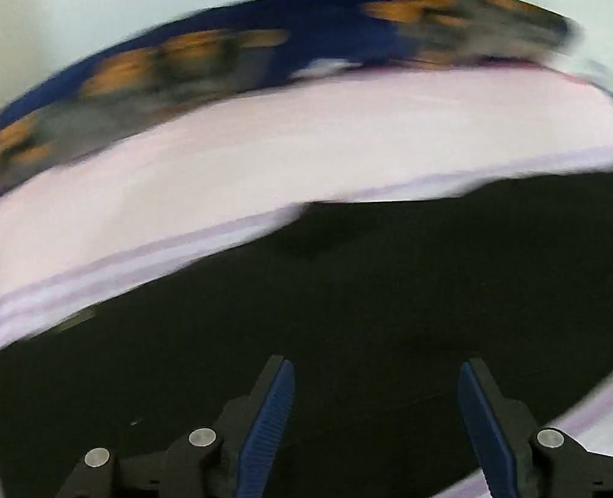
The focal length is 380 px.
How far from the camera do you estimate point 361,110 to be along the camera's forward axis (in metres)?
0.433

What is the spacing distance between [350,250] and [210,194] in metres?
0.150

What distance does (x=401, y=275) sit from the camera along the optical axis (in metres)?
0.276

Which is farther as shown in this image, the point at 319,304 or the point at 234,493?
the point at 319,304

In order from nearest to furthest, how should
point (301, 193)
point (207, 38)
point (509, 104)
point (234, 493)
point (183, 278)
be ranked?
point (234, 493)
point (183, 278)
point (301, 193)
point (207, 38)
point (509, 104)

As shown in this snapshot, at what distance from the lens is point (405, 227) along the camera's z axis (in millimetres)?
305

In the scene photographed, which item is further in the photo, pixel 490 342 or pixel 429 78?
pixel 429 78

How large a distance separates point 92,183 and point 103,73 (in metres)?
0.136

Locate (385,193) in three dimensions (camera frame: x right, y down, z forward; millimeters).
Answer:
(73, -53, 340)

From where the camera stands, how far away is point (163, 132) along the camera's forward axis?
0.422 metres

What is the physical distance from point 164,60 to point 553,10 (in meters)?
0.805

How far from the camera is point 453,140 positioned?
0.395 metres

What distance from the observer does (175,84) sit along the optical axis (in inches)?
16.04

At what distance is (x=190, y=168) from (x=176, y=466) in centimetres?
34.8

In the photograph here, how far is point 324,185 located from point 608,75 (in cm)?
86.9

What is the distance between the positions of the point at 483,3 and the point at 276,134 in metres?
0.401

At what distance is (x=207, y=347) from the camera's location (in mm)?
242

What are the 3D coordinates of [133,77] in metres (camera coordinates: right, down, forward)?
(-0.215, -0.203, 0.383)

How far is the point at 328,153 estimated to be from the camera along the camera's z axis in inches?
14.96

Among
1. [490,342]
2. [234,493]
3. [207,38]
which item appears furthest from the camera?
[207,38]

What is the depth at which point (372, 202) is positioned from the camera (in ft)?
1.052

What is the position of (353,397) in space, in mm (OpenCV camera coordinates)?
(28, 93, 220)

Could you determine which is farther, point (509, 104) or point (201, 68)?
point (509, 104)
